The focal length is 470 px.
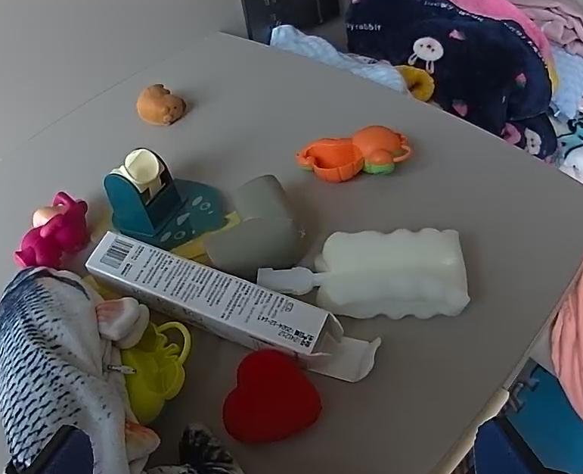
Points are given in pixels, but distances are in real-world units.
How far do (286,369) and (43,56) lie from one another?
0.423 metres

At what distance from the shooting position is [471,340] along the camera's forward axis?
23.9 centimetres

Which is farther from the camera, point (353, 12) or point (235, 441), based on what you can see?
point (353, 12)

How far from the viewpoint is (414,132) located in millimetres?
364

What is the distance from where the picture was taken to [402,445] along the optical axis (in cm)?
20.5

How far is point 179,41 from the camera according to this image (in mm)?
531

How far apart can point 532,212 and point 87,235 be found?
12.80 inches

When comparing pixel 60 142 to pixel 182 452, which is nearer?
pixel 182 452

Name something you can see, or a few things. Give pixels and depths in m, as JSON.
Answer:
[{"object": "white sponge", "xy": [396, 272], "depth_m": 0.244}, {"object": "red heart", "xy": [273, 397], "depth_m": 0.211}, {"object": "long white carton", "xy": [211, 291], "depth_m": 0.239}]

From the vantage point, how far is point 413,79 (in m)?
0.519

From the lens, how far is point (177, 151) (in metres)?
0.384

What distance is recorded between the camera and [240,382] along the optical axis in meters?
0.219

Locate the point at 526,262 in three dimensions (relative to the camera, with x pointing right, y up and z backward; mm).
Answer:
(149, -13, -269)

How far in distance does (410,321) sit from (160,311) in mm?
142

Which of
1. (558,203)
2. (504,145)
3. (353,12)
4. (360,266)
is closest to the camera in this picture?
(360,266)

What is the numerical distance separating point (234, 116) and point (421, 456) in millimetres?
319

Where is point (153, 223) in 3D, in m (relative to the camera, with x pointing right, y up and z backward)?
(-0.095, 0.010, -0.312)

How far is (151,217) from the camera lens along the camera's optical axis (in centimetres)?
31.0
